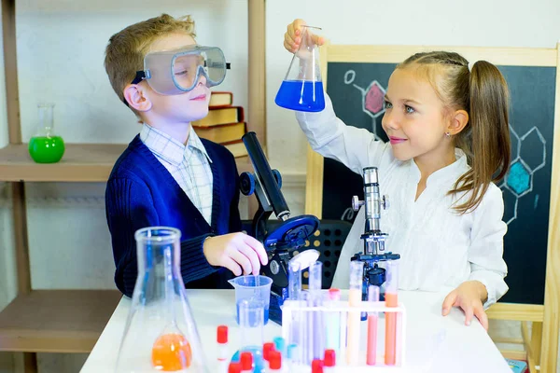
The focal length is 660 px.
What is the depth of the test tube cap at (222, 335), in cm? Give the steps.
Opposite edges: (222, 324), (222, 343)
Real size ≈ 3.2 cm
Apparent size = 343 - 324 = 19 px
Distance from the camera = focal length · real size / apparent size = 660 · 3.2 / 19 = 111.2 cm
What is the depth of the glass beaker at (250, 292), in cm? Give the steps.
Opposite edges: (264, 275), (264, 324)
Real size ≈ 8.8 cm
Apparent size = 324 - 275 = 49 px
Distance from the camera = focal length · real size / apparent size = 660 · 8.8 / 49 = 118.5 cm
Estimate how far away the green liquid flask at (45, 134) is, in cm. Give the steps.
Opposite edges: (46, 103), (46, 163)
Real size ≈ 16.5 cm
Apparent size = 163 - 103 = 60 px
Distance from the camera = focal length · real size / apparent size = 660 · 16.5 / 60 = 181.5 cm
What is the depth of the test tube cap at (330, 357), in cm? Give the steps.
Opposite edges: (329, 348), (329, 366)
Real size ≈ 2.8 cm
Apparent size = 366 - 348 = 18 px
Distance from the camera = focal length · real size / apparent size = 660 · 2.8 / 18 = 102.7 cm
